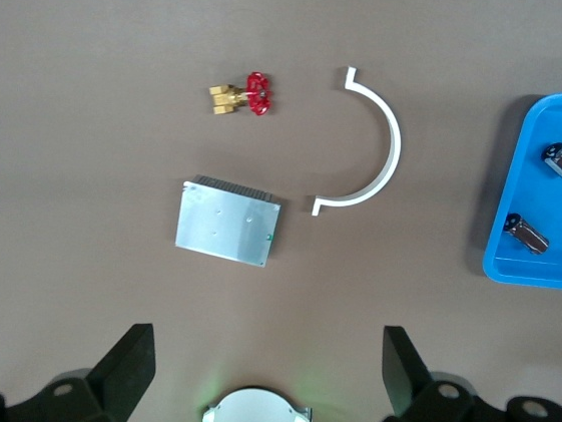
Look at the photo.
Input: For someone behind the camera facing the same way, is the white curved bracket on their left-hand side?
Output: no
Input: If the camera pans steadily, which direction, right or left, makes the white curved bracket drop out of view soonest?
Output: left
